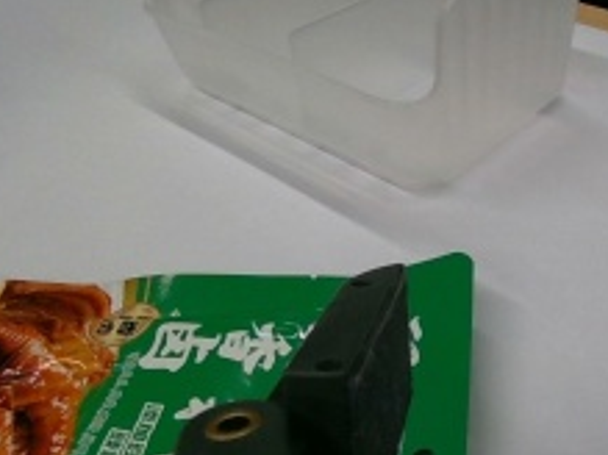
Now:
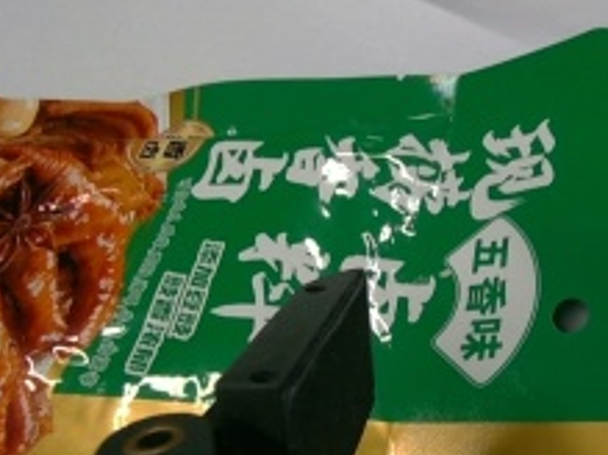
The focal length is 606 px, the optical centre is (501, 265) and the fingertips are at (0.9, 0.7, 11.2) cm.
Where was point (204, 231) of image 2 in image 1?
[146, 395]
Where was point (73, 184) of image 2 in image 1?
[35, 354]
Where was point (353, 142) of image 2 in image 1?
[273, 327]
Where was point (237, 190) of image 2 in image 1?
[177, 362]
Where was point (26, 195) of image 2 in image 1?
out of view
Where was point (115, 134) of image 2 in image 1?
[73, 312]
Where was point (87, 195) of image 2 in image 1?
[47, 364]
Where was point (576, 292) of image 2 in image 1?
[427, 444]
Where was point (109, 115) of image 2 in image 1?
[68, 295]
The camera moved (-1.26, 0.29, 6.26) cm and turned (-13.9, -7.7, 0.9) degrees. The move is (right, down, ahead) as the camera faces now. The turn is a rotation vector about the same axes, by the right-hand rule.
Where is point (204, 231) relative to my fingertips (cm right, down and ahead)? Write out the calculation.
Match in image 1: (146, 395)
Lens distortion: small
With the camera's turn undone = (146, 395) rotated by (13.9, 7.7, -0.9) degrees = (255, 247)
Parallax in x = 255 − 204 = 51 px
Pixels from centre = 255 − 501 = -246 px
Depth = (focal length × move right − pixels from centre × move ahead) ÷ parallax = (606 × (-1.26) − (-246) × 6.26) ÷ 51 = (-763.56 − (-1539.96)) ÷ 51 = 776.4 ÷ 51 = 15.2 cm
Right of the camera = (x − centre x) × depth ÷ focal length = (204 − 501) × 15.2 ÷ 606 = -7.4 cm
Down from the camera = (y − centre y) × depth ÷ focal length = (231 − 265) × 15.2 ÷ 606 = -0.9 cm
From the fingertips = (right, down, depth) − fingertips = (-7.4, -0.9, 15.2) − (0.9, 0.7, 11.2) = (-8.3, -1.6, 4.0) cm
Would closing now pinch that exact spot? no
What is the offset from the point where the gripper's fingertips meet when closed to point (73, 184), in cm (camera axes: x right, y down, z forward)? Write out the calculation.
Match in image 1: (35, 354)
Lens distortion: small
With the camera's turn undone = (35, 354) rotated by (13.9, 7.7, -0.9) degrees = (156, 211)
Parallax in x = 156 − 73 = 83 px
Pixels from centre = 156 − 501 = -345 px
Depth = (focal length × move right − pixels from centre × move ahead) ÷ parallax = (606 × (-1.26) − (-345) × 6.26) ÷ 83 = (-763.56 − (-2159.7)) ÷ 83 = 1396.14 ÷ 83 = 16.8 cm
Right of the camera ≈ -12.0 cm
Down from the camera ≈ -2.3 cm
From the fingertips = (right, down, depth) − fingertips = (-12.0, -2.3, 16.8) − (0.9, 0.7, 11.2) = (-12.9, -3.0, 5.6) cm
Would closing now pinch that exact spot? no
